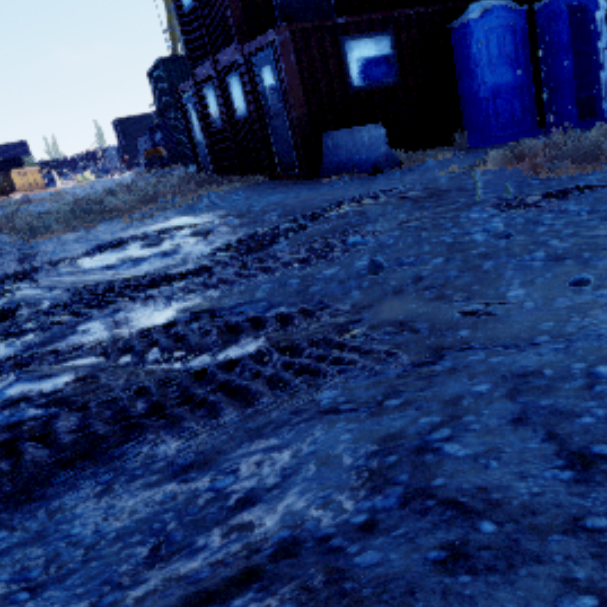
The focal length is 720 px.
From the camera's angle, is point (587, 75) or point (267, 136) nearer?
point (587, 75)

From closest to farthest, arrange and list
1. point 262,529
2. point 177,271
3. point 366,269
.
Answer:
point 262,529 → point 366,269 → point 177,271

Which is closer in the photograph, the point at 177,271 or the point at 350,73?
the point at 177,271

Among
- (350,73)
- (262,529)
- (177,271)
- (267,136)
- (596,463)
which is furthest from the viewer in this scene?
(267,136)

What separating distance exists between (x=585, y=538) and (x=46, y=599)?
1485 mm

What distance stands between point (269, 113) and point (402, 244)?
10.2 m

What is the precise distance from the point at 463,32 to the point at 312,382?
472 inches

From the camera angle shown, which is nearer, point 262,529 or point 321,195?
point 262,529

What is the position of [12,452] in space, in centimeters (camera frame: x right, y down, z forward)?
(-114, 61, 303)

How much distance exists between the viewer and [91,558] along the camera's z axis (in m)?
2.17

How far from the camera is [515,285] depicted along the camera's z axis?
3.59 meters

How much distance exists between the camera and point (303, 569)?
1660 millimetres

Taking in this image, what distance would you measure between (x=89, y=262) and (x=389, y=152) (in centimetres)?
537

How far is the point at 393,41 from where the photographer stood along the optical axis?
14.0 m

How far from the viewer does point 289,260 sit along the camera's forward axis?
19.7ft

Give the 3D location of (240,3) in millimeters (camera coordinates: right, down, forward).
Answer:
(-1117, -5850, 15496)

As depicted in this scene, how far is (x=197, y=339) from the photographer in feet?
13.7

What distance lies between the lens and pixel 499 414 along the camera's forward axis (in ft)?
6.99

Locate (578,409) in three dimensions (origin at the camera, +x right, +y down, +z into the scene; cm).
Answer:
(82, 32, 203)

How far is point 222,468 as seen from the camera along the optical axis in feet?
8.06

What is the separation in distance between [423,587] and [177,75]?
126ft

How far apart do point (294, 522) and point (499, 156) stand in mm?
8416

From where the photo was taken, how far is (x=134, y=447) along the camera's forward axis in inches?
115
